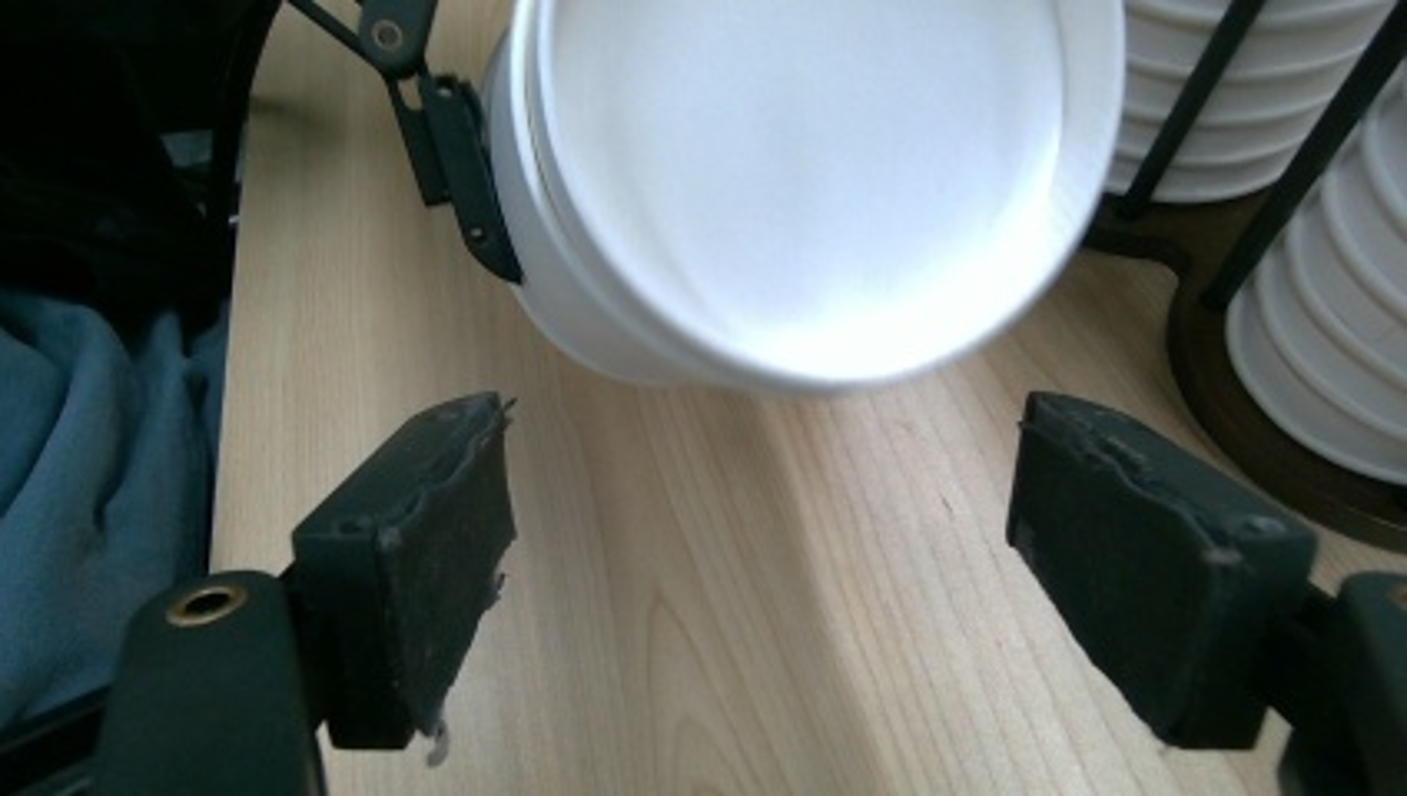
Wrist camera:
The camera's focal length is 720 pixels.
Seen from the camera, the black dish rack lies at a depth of 20.6 cm.
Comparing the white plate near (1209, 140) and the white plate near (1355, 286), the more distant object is the white plate near (1209, 140).
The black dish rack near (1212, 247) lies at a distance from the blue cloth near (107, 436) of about 34.1 cm.
